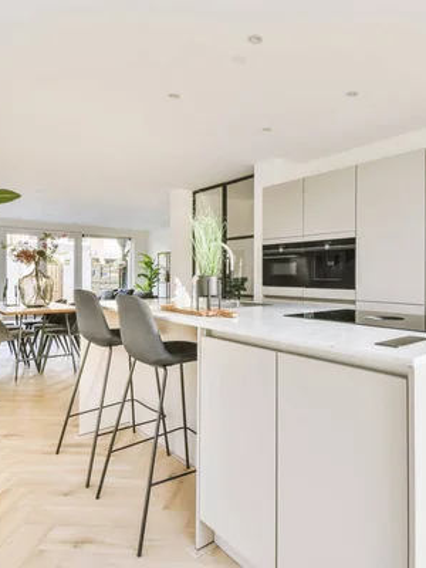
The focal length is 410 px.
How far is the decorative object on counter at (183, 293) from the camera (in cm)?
218.9
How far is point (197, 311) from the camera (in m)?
1.845
